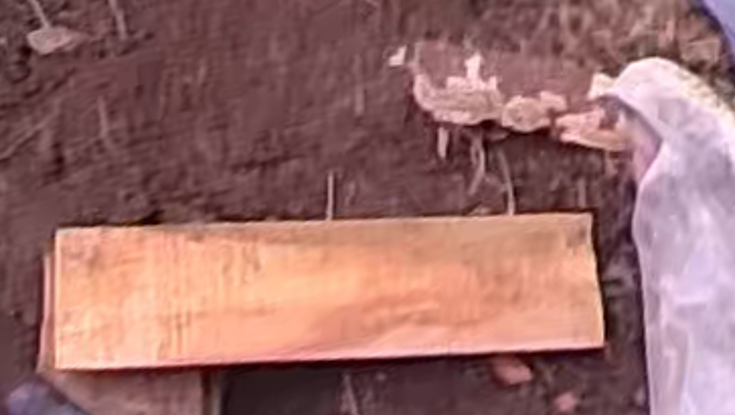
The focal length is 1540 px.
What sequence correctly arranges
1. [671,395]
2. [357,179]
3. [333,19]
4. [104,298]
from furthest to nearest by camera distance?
[333,19]
[357,179]
[104,298]
[671,395]

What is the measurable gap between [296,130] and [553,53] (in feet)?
0.457

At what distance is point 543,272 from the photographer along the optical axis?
69.9cm

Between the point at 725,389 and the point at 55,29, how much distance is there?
20.67 inches

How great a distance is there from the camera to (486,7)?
0.765 metres

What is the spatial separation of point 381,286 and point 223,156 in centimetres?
14.1

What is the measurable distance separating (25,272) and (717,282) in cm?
36.1

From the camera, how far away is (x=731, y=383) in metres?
0.601

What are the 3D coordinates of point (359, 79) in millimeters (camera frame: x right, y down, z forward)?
(-4, -65, 779)

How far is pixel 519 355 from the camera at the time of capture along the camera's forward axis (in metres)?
0.705

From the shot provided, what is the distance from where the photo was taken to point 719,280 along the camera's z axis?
611 millimetres

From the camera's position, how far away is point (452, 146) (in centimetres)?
73.3

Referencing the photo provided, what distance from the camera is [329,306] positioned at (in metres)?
0.689

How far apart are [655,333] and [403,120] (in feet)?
0.611

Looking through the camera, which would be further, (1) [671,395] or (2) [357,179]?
(2) [357,179]

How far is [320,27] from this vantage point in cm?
83.7

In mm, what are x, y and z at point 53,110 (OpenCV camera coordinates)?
(-182, -57, 908)

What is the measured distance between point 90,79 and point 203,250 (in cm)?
26.6

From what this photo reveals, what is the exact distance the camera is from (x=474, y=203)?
2.396 ft

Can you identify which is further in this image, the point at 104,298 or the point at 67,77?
the point at 67,77

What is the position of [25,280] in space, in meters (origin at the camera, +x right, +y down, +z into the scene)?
(-0.171, 0.036, 0.790)

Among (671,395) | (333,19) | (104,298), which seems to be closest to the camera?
(671,395)

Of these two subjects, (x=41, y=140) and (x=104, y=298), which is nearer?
(x=104, y=298)
